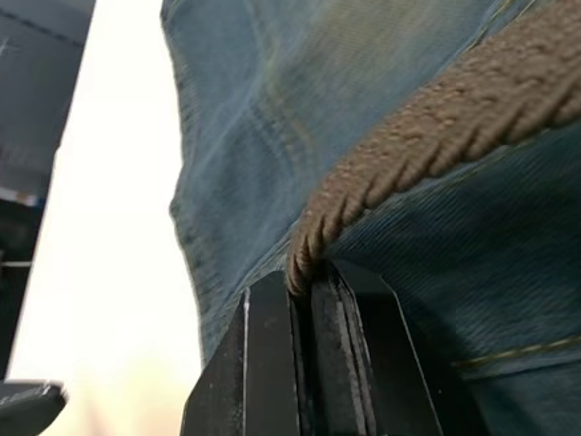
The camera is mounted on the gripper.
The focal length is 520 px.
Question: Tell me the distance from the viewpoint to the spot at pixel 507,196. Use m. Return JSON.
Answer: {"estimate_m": 0.087}

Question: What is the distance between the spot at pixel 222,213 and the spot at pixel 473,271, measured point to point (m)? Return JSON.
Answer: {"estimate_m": 0.132}

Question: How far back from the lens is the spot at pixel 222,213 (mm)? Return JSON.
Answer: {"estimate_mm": 209}

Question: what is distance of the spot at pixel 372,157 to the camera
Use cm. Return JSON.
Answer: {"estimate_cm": 7.2}

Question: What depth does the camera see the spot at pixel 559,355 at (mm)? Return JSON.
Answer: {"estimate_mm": 81}

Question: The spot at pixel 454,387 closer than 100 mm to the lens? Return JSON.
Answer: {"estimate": true}

